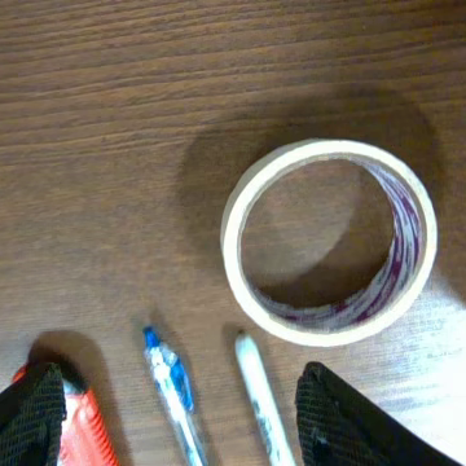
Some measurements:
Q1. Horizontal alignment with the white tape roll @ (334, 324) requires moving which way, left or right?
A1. That's right.

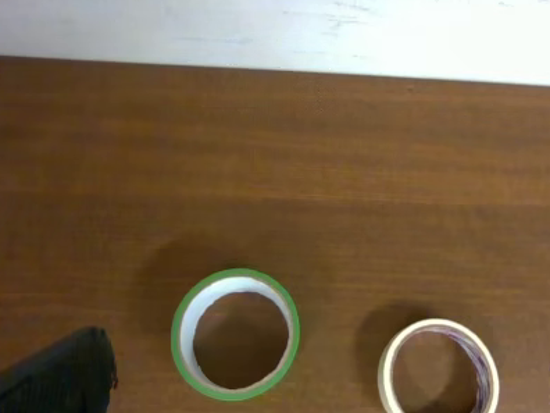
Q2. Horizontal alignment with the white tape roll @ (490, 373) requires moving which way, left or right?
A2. That's right.

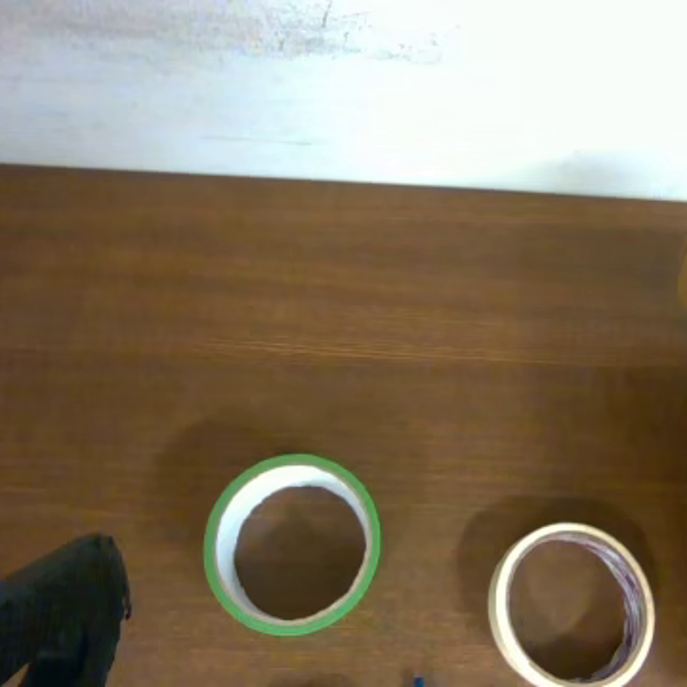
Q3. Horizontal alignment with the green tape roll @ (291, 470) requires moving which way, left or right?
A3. That's left.

